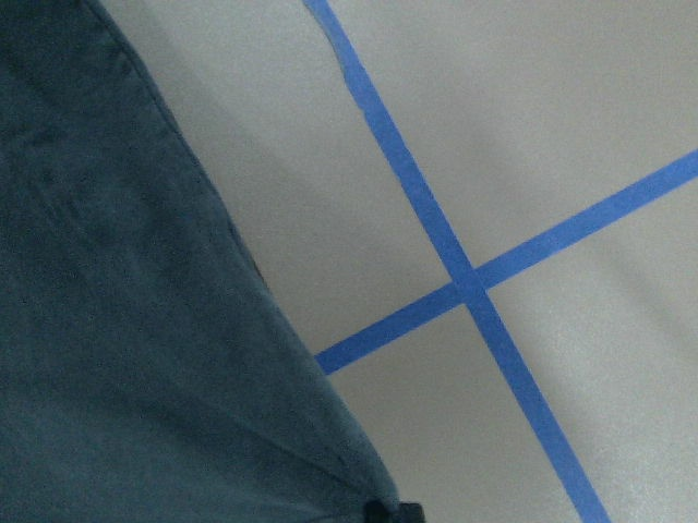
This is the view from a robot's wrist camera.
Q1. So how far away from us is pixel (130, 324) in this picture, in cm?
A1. roughly 20.6 centimeters

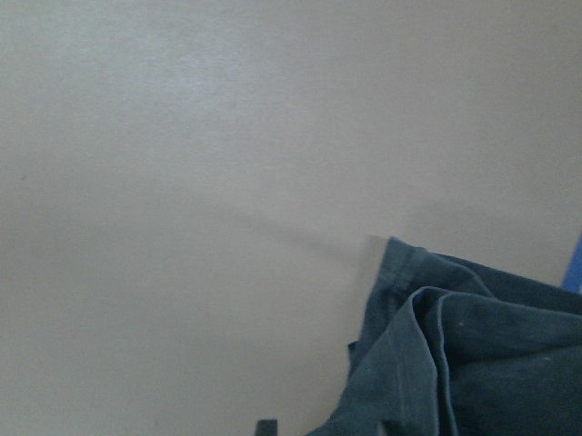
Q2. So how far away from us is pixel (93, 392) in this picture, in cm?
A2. roughly 26.5 centimeters

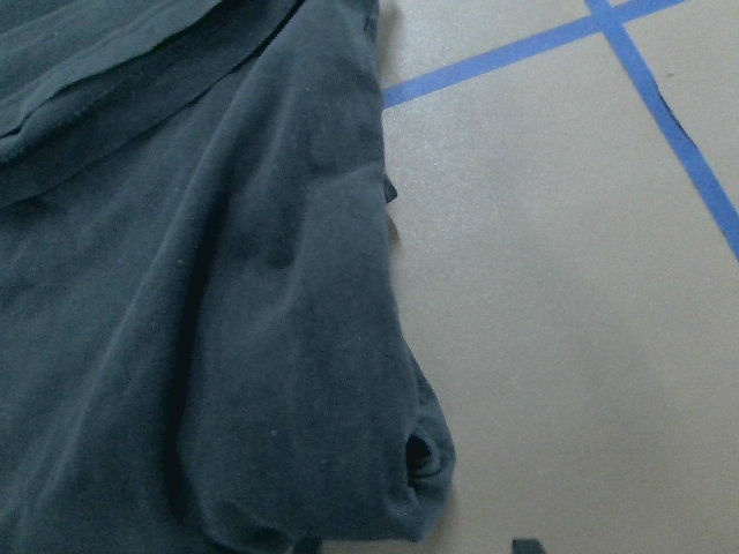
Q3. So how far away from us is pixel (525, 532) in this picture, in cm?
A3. roughly 19.0 centimeters

